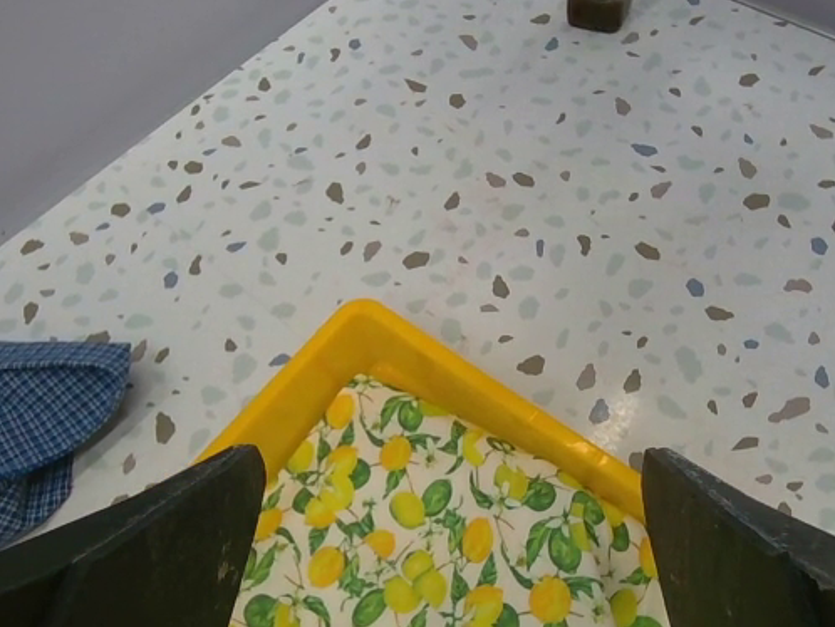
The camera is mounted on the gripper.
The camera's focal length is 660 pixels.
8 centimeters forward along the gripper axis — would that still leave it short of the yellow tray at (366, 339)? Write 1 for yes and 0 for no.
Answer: 1
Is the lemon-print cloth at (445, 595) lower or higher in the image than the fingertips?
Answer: lower
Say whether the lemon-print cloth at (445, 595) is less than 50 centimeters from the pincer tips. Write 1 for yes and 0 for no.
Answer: 1
